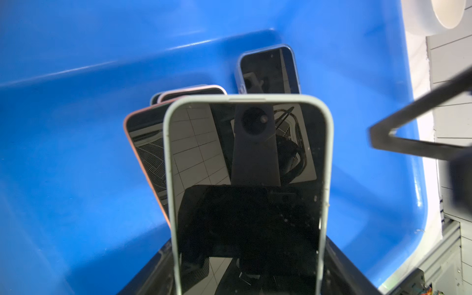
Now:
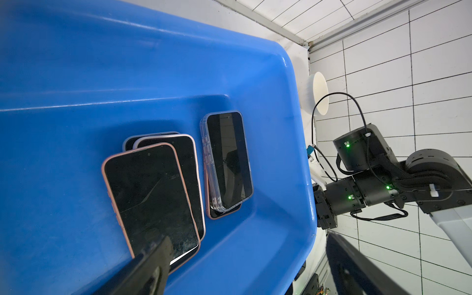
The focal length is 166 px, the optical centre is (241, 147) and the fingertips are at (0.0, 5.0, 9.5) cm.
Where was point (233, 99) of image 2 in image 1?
[282, 32]
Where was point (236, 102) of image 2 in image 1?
[285, 33]
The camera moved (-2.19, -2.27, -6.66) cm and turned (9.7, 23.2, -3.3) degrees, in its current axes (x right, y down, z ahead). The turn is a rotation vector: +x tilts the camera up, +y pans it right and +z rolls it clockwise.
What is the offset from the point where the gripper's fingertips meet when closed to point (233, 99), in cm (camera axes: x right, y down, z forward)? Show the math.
In image 1: (282, 32)
Lens distortion: small
Without the rotation = (282, 32) rotated by (-9.7, -23.2, 3.3) degrees = (218, 72)
Parallax in y = 72 - 99 = -27 px
Pixels from centre = 72 - 147 = -75 px
Depth = (focal length · move down - pixels from centre · move ahead) / parallax = (166 · (-2.27) - (-75) · (-6.66)) / (-27) = (-376.82 - 499.5) / (-27) = -876.32 / (-27) = 32.5 cm
Right of the camera ≈ -1.6 cm
Down from the camera ≈ -8.8 cm
Offset = (right, down, depth) - fingertips = (-1.6, -8.8, 32.5) - (0.0, 5.0, 9.5) = (-1.6, -13.8, 23.0) cm
Would closing now pinch that exact spot? no
